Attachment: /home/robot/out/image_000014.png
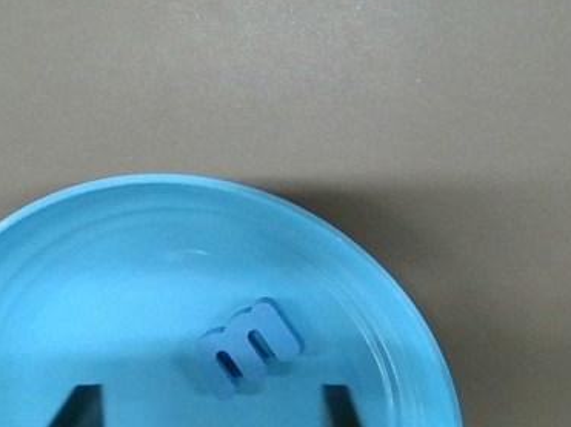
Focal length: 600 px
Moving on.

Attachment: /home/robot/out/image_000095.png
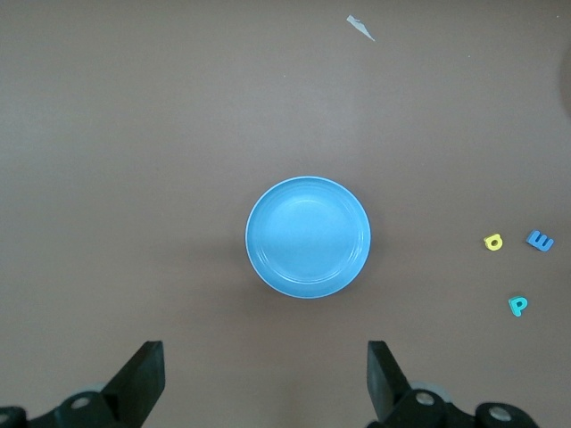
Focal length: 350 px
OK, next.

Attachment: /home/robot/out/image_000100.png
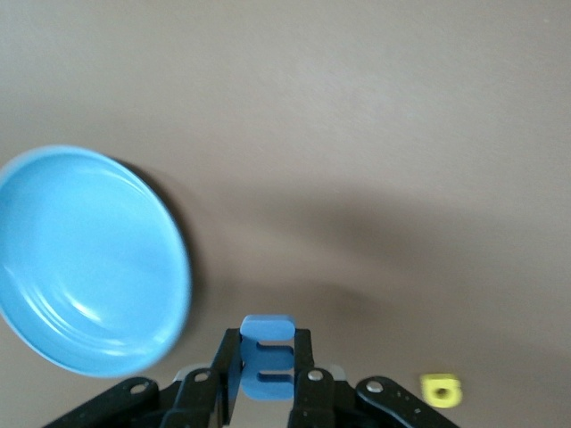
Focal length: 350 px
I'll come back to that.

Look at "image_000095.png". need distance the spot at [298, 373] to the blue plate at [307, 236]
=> About 24.7 centimeters.
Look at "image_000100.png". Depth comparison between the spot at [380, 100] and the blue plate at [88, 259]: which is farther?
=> Farther: the blue plate at [88, 259]
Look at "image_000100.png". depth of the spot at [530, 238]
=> About 23.9 centimeters.
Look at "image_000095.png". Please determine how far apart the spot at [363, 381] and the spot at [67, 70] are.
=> ~71.5 centimeters
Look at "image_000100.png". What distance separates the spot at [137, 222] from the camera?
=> Roughly 28.6 centimeters from the viewpoint.
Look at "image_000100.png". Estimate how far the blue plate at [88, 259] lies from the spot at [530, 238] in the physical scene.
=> Around 35.3 centimeters.
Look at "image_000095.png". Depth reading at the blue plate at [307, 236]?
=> Its depth is about 56.5 centimeters.
